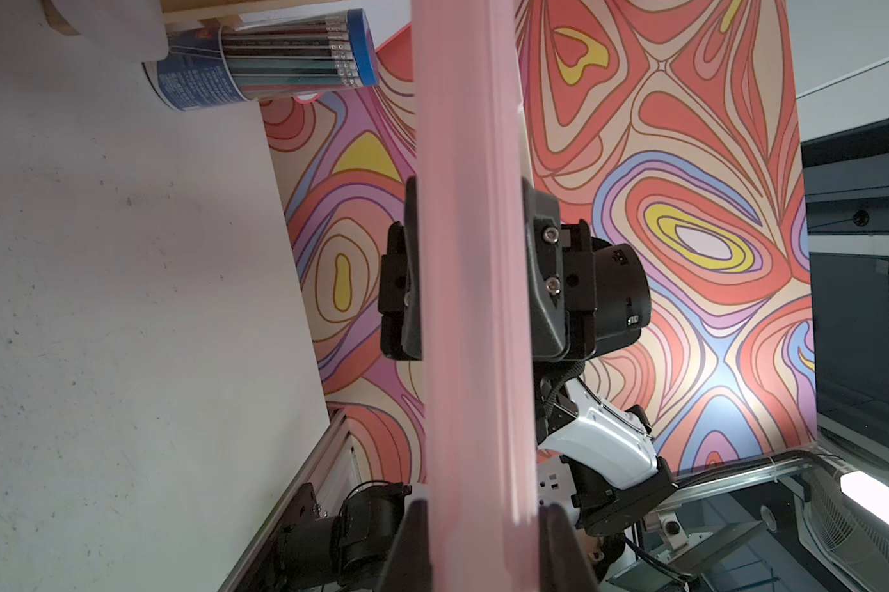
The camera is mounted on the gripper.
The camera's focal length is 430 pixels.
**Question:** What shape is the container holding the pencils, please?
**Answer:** Cylindrical

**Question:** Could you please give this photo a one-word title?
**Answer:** Robotics

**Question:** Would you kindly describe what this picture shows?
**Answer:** A long pink object stands out in front of black and white robotic equipment, with a pale tabletop, a container of pencils and a colorful swirling pattern around it.

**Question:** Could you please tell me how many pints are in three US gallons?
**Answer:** 24 US pints

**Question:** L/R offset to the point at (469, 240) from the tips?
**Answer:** 0.6 cm to the left, approximately.

